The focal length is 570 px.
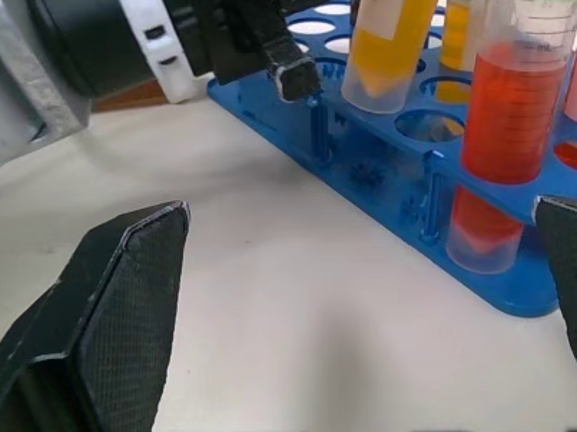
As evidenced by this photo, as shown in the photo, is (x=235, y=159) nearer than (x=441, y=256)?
No

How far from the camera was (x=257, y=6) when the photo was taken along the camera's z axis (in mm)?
152

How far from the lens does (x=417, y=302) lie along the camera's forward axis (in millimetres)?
206

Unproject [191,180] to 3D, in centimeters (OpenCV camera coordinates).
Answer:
(-4.7, -1.7, 27.6)

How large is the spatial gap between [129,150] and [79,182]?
3.4 centimetres

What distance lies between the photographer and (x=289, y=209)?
0.254m

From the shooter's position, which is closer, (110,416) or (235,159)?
(110,416)

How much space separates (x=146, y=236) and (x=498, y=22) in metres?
0.120

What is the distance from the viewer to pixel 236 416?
6.76 inches

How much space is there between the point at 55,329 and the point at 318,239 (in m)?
0.177

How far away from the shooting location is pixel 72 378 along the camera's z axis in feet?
0.203

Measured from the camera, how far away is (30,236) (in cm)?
24.7

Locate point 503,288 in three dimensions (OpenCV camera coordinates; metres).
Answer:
(0.078, 0.026, 0.201)

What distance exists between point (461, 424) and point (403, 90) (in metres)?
0.132

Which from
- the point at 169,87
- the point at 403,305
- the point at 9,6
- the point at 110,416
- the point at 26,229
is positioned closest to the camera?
the point at 110,416

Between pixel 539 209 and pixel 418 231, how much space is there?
0.123 metres

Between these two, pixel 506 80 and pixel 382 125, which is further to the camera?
pixel 382 125

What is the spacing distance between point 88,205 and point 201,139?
0.073 m

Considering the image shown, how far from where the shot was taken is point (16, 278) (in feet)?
0.740

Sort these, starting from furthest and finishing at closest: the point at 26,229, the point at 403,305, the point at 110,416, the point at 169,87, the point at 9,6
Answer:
the point at 26,229 > the point at 403,305 > the point at 169,87 > the point at 9,6 > the point at 110,416

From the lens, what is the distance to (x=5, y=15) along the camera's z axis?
0.441 feet

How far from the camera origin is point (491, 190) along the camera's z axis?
0.603 ft

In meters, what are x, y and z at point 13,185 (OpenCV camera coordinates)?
(-0.133, -0.015, 0.280)
